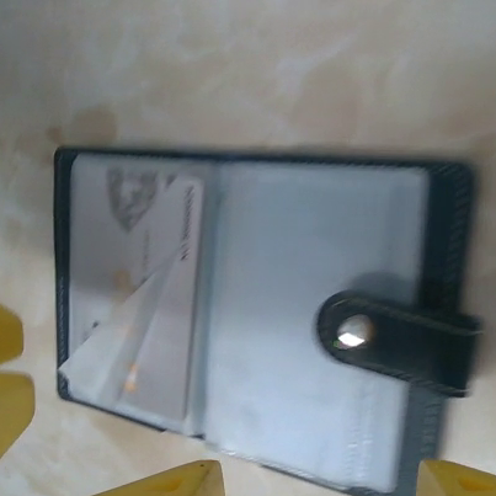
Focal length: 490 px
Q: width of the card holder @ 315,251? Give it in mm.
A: 103 mm
